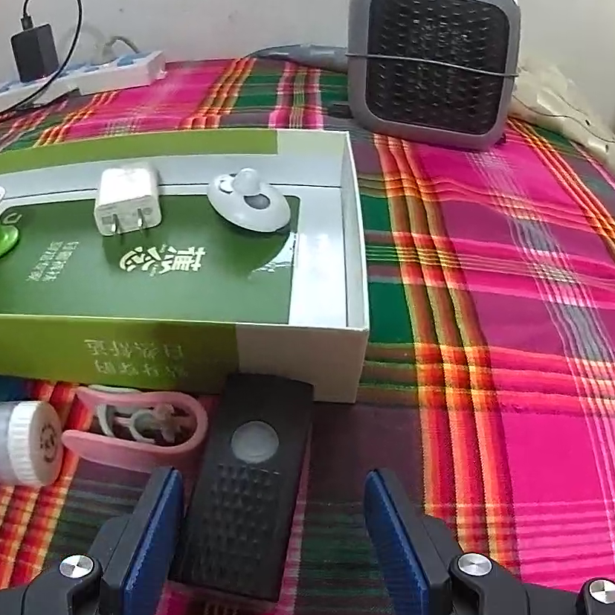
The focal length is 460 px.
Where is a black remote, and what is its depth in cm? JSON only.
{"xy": [234, 539], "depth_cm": 10.4}
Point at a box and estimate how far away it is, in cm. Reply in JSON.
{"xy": [184, 341], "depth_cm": 13.3}
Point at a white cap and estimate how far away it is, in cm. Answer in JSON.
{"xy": [19, 435], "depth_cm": 11.7}
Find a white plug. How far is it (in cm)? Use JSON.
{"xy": [126, 197], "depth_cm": 20.3}
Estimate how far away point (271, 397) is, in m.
0.131
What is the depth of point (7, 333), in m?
0.138
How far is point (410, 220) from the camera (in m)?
0.222
